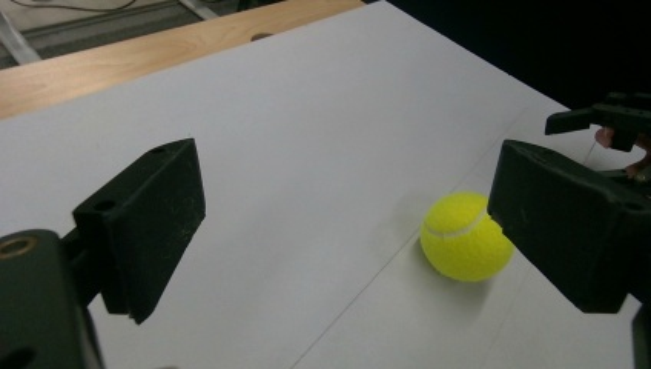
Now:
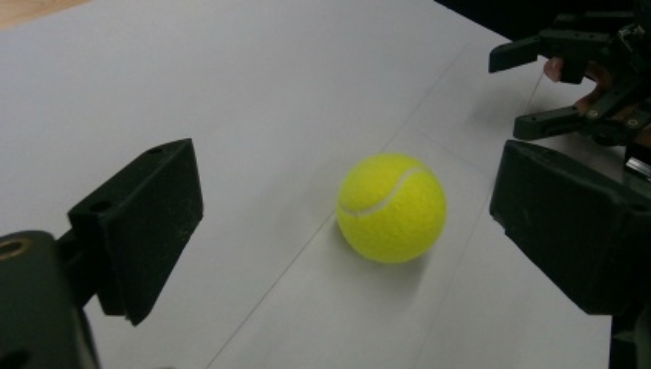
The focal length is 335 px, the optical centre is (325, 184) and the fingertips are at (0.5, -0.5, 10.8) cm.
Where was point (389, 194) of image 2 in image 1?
[472, 222]
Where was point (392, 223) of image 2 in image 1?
[473, 246]
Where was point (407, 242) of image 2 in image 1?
[483, 262]
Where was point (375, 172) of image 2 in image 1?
[459, 205]
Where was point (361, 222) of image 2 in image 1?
[446, 242]
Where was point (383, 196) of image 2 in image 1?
[467, 223]
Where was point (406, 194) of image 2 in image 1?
[485, 224]
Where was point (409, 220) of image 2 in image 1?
[486, 245]
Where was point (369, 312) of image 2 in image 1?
[443, 320]
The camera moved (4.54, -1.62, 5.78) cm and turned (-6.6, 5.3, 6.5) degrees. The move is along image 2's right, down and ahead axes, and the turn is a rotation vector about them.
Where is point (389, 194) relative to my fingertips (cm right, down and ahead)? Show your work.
Match in image 1: (472, 222)
Lens distortion: small
With the camera's turn undone = (472, 222) rotated by (6.6, -5.3, -6.5) degrees = (437, 168)
Disparity in x = 437 - 389 = 48 px
Pixels from centre = 437 - 325 = 112 px
Depth = (focal length · move right - pixels from centre · move ahead) / disparity = (335 · 4.54 - 112 · 5.78) / 48 = (1520.9 - 647.36) / 48 = 873.54 / 48 = 18.2 cm
Right of the camera = (x - centre x) · depth / focal length = (389 - 325) · 18.2 / 335 = 3.5 cm
Down from the camera = (y - centre y) · depth / focal length = (194 - 184) · 18.2 / 335 = 0.5 cm
From the fingertips = (right, down, depth) - fingertips = (3.5, 0.5, 18.2) - (0.5, -0.5, 10.8) = (3.0, 1.0, 7.4) cm
Between the fingers? no
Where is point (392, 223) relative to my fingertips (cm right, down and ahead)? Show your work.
Match in image 1: (473, 246)
Lens distortion: small
With the camera's turn undone = (473, 246) rotated by (6.6, -5.3, -6.5) degrees = (439, 191)
Disparity in x = 439 - 392 = 47 px
Pixels from centre = 439 - 325 = 114 px
Depth = (focal length · move right - pixels from centre · move ahead) / disparity = (335 · 4.54 - 114 · 5.78) / 47 = (1520.9 - 658.92) / 47 = 861.98 / 47 = 18.3 cm
Right of the camera = (x - centre x) · depth / focal length = (392 - 325) · 18.3 / 335 = 3.7 cm
Down from the camera = (y - centre y) · depth / focal length = (223 - 184) · 18.3 / 335 = 2.1 cm
From the fingertips = (right, down, depth) - fingertips = (3.7, 2.1, 18.3) - (0.5, -0.5, 10.8) = (3.2, 2.6, 7.5) cm
Between the fingers? no
